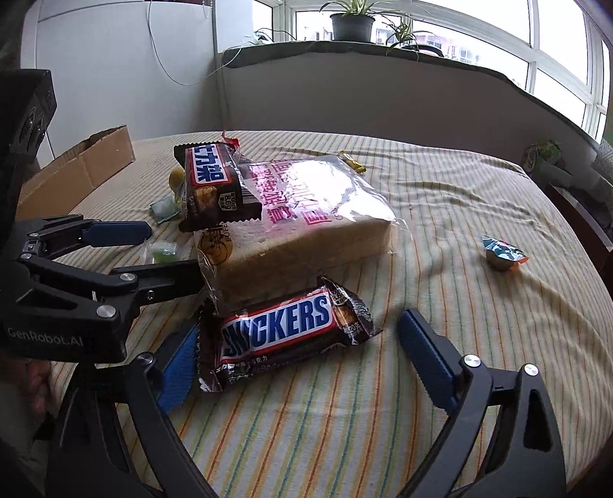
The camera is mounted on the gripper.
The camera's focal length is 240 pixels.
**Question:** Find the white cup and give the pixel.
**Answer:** I don't see any white cup in this image.

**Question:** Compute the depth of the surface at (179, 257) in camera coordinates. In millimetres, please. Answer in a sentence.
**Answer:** It's 142 mm away.

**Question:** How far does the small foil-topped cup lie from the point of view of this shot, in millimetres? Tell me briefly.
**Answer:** Depth: 121 mm.

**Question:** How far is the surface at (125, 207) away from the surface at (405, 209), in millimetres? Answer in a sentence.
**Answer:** It's about 270 mm.

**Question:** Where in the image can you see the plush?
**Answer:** I don't see the plush anywhere in the frame.

